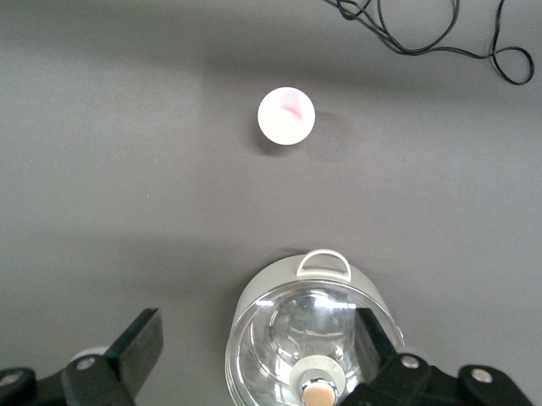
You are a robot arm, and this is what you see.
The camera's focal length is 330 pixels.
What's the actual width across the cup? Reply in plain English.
The cup measures 80 millimetres across.
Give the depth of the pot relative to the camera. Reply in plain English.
As far as I can tell, the pot is 539 millimetres from the camera.
